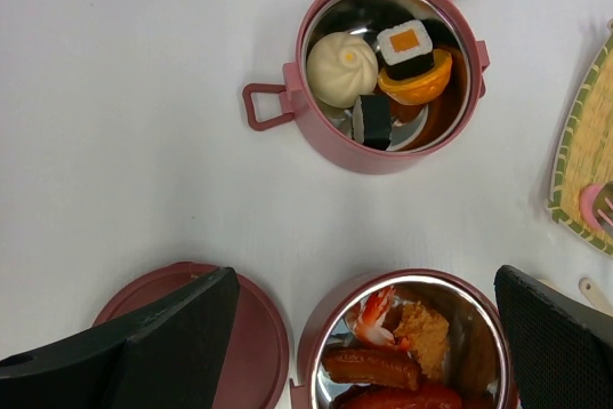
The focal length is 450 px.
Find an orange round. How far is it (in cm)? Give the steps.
Location: (416, 90)
Endpoints: (386, 92), (450, 69)
Size in pixels = √((450 - 386)² + (92 - 69)²) = 68 px
Physical size ≈ 5.4 cm
Depth = focal length · physical size / size in pixels = 450 · 5.4 / 68 = 35.7 cm
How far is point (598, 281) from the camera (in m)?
0.43
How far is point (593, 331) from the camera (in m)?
0.09
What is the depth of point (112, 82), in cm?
34.3
